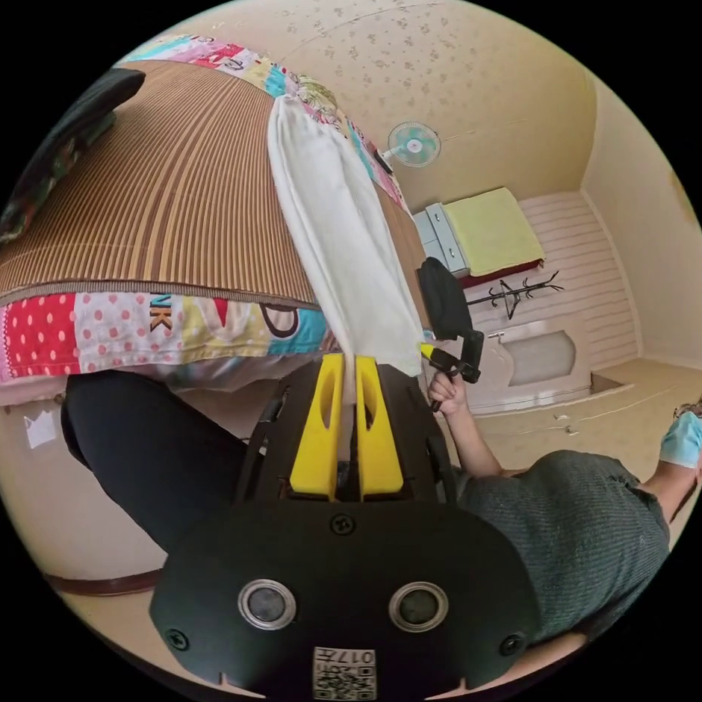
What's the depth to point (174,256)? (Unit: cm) The camera sees point (174,256) at a depth of 16.2 cm.
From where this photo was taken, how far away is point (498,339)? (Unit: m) The camera sees point (498,339) at a depth of 2.087 m.
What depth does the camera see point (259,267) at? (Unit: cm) Measured from the camera, point (259,267) is 25.2 cm away.
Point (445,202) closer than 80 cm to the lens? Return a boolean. False
